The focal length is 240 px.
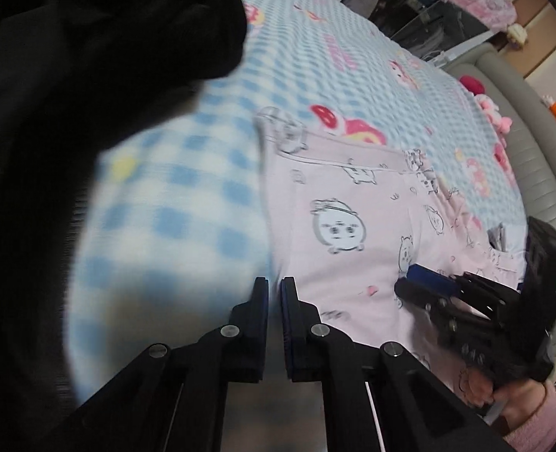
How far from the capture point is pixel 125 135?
11.8 centimetres

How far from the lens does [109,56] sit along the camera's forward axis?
0.067m

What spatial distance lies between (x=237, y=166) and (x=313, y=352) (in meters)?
0.101

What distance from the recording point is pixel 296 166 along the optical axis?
0.160 m

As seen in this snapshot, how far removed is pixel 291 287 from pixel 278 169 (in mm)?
78

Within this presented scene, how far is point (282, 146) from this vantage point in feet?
0.520

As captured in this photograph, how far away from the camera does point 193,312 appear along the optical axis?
0.090 m

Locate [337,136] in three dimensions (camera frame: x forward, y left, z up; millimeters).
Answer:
(200, -54, 82)

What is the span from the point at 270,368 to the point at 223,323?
0.031 meters

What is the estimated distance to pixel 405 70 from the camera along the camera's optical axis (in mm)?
583

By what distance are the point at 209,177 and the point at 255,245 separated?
43 mm

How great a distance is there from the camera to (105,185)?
10.2 cm

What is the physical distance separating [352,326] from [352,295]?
2.0 cm

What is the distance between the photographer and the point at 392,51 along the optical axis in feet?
2.103

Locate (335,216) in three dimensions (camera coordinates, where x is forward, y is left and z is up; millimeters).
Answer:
(156, -39, 7)

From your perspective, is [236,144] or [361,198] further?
[361,198]

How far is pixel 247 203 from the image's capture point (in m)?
0.121

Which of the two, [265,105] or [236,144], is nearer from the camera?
[236,144]

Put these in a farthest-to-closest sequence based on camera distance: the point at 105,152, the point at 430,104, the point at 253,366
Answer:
the point at 430,104 → the point at 105,152 → the point at 253,366

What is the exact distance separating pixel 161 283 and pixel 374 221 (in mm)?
150

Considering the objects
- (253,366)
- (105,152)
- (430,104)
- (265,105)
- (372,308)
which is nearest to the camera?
(253,366)

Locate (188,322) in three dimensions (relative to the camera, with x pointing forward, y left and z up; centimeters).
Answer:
(8.8, 3.7, -4.0)

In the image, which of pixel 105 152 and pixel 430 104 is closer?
pixel 105 152
